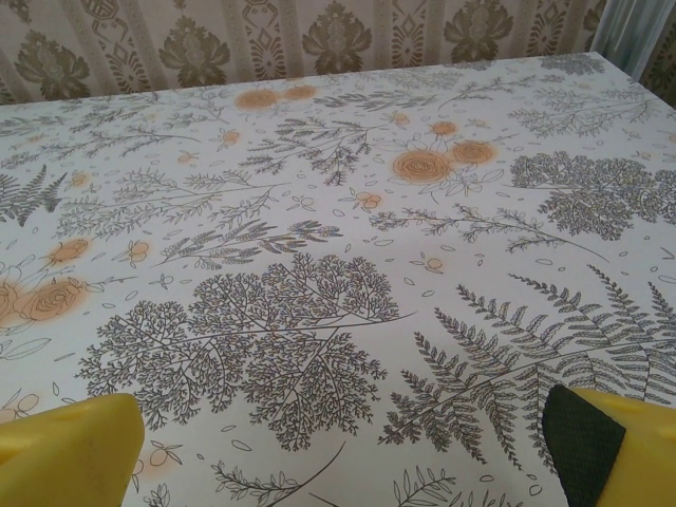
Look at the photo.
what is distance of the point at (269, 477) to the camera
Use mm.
156 millimeters

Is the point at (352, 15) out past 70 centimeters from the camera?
no

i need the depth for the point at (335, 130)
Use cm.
33.0 centimeters

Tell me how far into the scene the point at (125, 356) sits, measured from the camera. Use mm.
197 millimeters

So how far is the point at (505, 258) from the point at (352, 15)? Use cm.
29.2 centimeters

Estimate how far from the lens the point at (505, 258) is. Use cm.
22.5 centimeters

